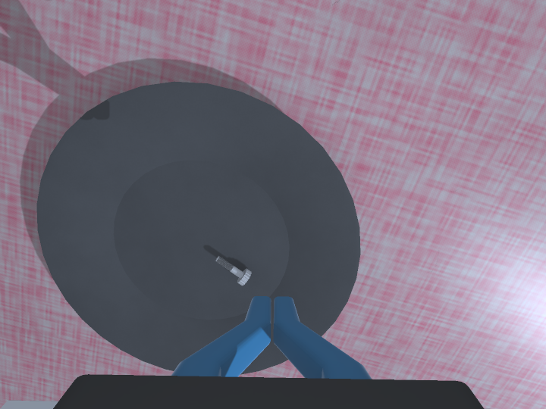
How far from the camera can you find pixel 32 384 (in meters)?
0.294

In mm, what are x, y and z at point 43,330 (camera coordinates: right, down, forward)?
(-199, 109, 271)

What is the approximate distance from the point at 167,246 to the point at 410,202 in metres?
0.176

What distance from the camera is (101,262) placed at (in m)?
0.234

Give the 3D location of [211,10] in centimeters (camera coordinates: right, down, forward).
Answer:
(-3.5, -11.3, 18.2)

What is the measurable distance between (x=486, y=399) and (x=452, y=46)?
28.6 centimetres

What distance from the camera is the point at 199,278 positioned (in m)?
0.239

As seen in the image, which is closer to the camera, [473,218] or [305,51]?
[305,51]

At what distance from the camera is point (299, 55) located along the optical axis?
0.187 meters

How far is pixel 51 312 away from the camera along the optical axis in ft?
0.864

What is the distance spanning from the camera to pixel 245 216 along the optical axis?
22.0 centimetres

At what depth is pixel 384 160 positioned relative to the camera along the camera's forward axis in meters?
0.205

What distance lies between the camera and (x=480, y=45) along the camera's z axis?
0.180 m

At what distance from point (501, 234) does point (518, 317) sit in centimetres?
7.6

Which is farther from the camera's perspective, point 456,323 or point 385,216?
point 456,323

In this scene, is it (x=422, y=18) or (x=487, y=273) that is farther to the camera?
(x=487, y=273)

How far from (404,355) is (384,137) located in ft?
0.596
